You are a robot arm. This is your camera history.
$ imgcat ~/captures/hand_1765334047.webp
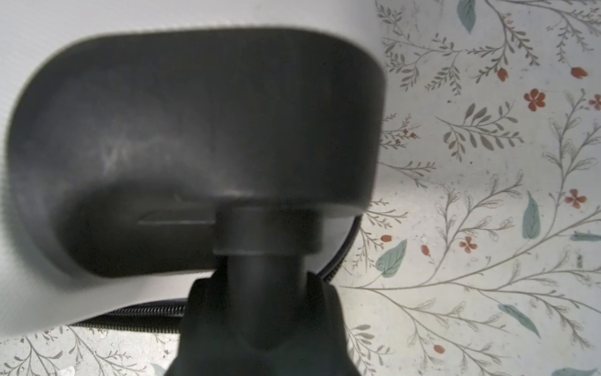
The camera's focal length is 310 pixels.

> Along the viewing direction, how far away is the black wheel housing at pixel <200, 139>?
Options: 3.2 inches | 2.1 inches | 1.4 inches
2.1 inches
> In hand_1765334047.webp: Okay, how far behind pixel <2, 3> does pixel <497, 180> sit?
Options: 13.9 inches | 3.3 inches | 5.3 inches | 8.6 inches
8.6 inches
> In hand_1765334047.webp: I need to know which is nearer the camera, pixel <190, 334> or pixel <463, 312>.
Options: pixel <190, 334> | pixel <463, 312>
pixel <190, 334>
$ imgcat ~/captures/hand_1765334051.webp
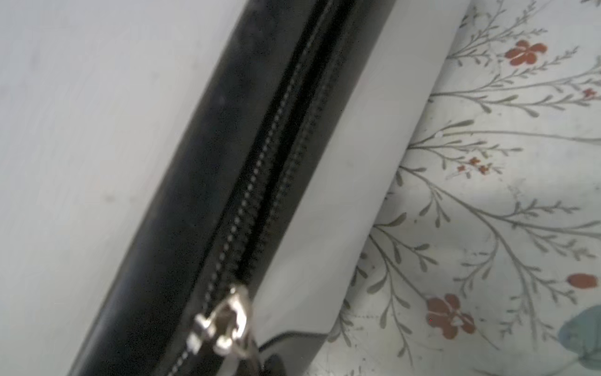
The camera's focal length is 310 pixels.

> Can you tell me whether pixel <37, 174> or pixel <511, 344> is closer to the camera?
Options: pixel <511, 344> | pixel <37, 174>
pixel <37, 174>
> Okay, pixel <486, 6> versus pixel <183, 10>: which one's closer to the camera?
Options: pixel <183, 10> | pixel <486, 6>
pixel <183, 10>
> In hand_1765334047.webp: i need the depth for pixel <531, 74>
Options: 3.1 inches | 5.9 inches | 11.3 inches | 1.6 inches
11.3 inches
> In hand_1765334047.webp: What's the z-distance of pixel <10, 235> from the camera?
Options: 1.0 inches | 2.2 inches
2.2 inches
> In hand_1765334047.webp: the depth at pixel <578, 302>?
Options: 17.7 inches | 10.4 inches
10.4 inches
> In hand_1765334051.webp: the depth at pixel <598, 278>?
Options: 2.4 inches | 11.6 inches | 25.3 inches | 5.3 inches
5.3 inches
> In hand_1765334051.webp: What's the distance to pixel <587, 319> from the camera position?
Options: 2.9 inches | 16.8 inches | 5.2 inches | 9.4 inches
5.2 inches
